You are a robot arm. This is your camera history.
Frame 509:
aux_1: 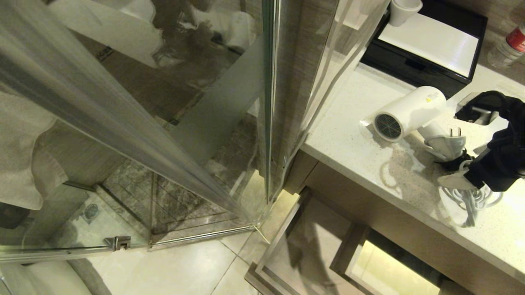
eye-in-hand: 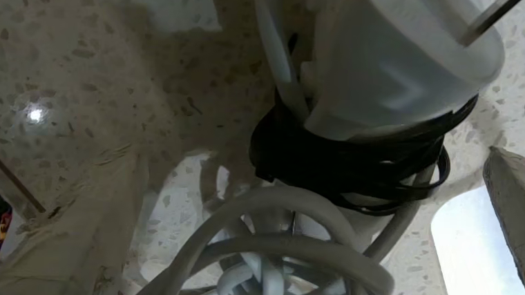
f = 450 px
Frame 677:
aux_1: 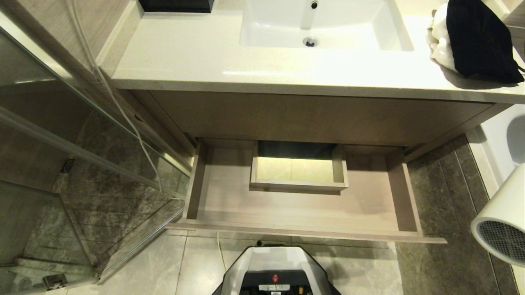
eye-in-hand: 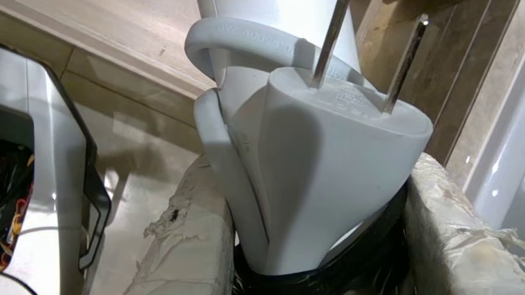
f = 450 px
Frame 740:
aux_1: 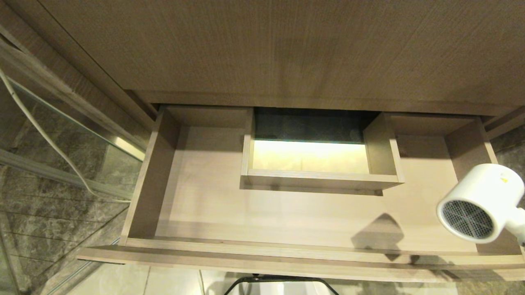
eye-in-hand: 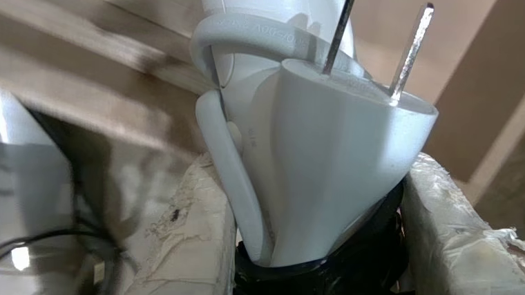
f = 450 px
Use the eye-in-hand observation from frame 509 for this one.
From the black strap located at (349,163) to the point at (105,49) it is 0.09 meters.
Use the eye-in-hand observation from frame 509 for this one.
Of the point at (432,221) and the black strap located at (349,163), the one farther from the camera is the point at (432,221).
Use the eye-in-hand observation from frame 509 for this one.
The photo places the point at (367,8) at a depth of 0.08 meters.
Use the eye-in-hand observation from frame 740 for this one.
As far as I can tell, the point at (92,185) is 0.45 meters from the camera.
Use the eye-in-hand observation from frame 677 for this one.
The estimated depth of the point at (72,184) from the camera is 0.68 meters.
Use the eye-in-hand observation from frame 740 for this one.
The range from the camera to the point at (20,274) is 0.45 meters.
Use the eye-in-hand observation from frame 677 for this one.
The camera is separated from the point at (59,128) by 0.67 meters.
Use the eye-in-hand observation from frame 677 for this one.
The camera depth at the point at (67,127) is 0.67 meters.
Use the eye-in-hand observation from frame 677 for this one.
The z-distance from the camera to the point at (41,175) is 0.65 meters.
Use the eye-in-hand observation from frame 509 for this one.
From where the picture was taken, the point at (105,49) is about 0.15 meters away.
